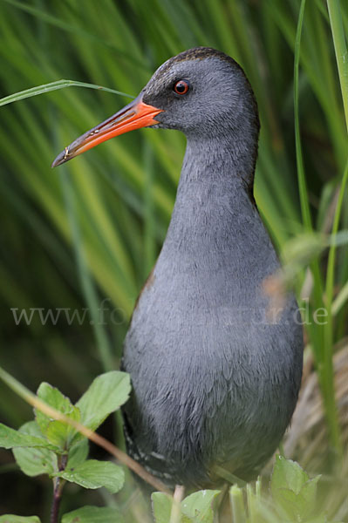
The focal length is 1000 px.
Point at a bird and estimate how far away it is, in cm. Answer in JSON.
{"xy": [206, 291], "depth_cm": 35.0}
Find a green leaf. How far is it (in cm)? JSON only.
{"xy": [56, 425], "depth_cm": 33.5}
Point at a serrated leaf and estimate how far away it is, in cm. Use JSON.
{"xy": [96, 475], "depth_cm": 33.4}
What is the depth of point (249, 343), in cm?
34.9
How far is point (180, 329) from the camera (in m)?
0.351
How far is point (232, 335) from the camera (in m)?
0.348
